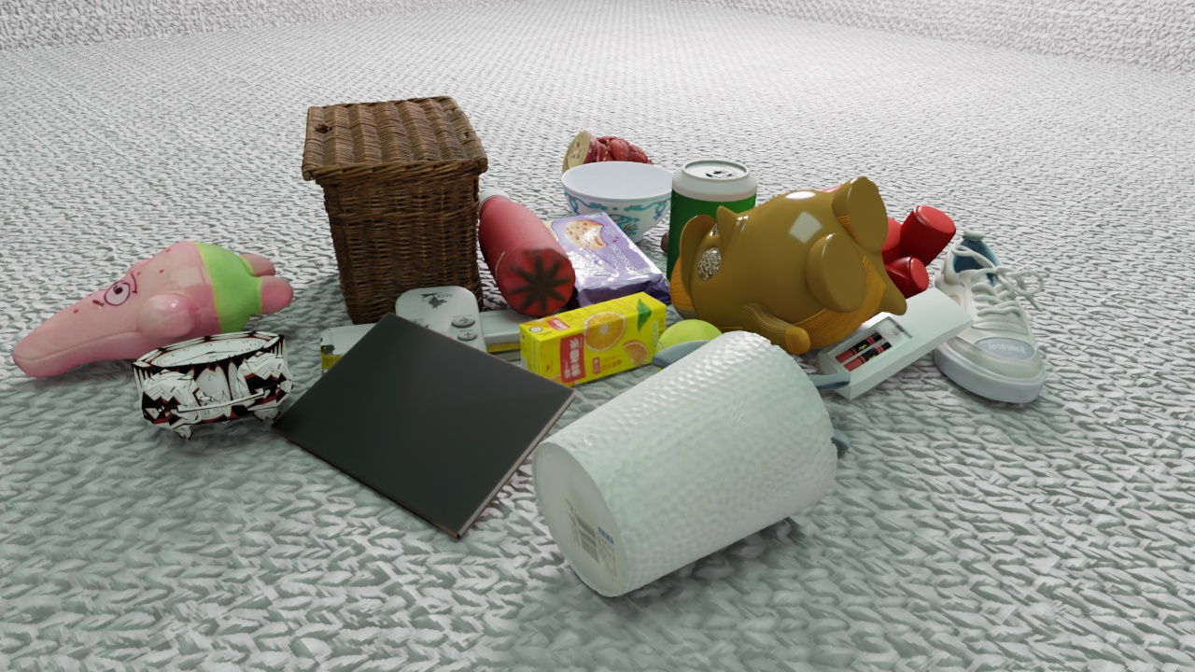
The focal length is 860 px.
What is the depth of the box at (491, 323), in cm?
80.0
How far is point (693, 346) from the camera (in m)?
0.680
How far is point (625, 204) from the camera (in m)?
1.027
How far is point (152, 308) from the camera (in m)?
0.740
